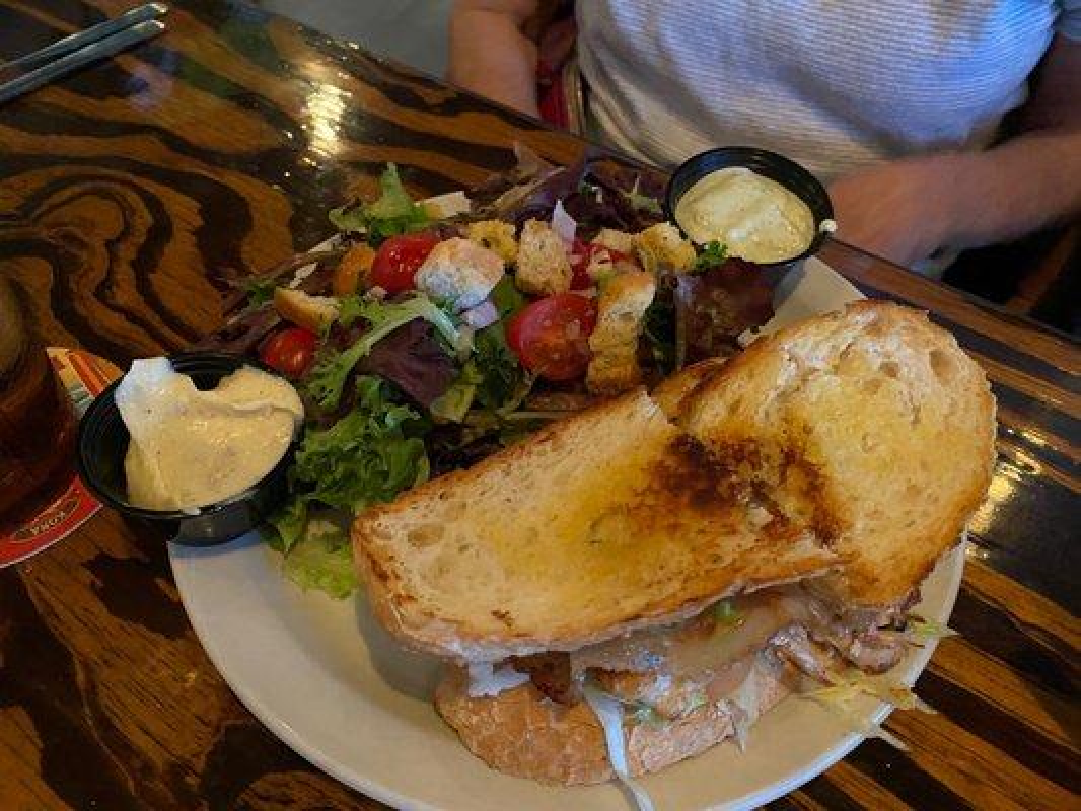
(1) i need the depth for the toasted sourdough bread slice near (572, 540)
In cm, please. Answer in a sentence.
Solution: The distance between the lens and the toasted sourdough bread slice near (572, 540) is 45.6 cm.
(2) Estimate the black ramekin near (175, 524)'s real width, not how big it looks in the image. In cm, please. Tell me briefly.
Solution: Measured across, the black ramekin near (175, 524) comes to 6.6 cm.
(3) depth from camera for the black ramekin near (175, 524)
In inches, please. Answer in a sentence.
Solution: The camera is separated from the black ramekin near (175, 524) by 17.9 in.
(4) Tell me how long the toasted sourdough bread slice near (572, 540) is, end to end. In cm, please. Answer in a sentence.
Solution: Judging from the image, the toasted sourdough bread slice near (572, 540) is about 13.4 cm long.
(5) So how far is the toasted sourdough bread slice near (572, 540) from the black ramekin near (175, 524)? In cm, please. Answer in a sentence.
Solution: A straight line from the toasted sourdough bread slice near (572, 540) to the black ramekin near (175, 524) would be 12.1 cm long.
